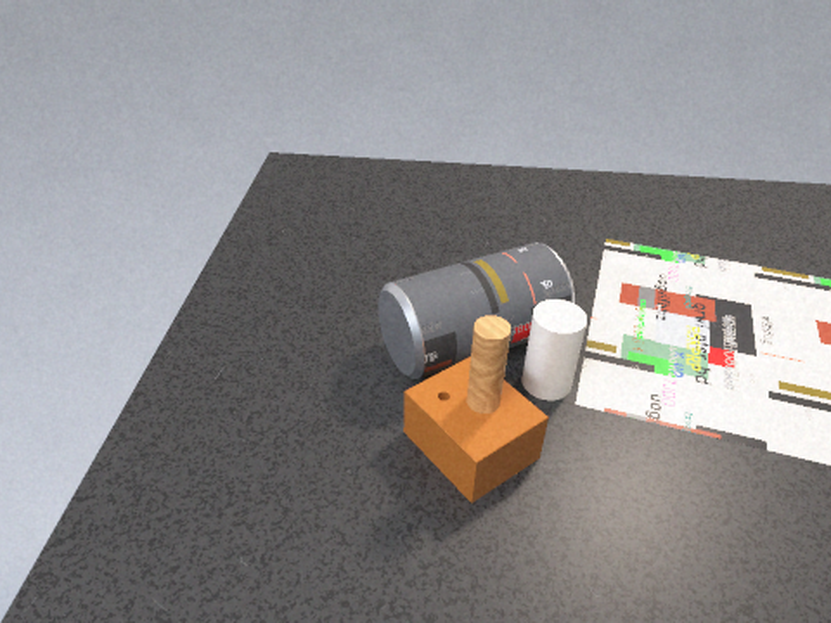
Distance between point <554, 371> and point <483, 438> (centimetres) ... 8.2
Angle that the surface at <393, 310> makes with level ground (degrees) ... 89
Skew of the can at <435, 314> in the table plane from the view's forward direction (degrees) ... 63
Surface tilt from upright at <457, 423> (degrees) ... 90
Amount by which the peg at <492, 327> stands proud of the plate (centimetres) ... 5.6
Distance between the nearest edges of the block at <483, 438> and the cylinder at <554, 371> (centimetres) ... 3.3
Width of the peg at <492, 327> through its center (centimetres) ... 2.0
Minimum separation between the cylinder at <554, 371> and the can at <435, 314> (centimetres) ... 0.5
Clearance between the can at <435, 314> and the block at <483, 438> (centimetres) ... 0.9
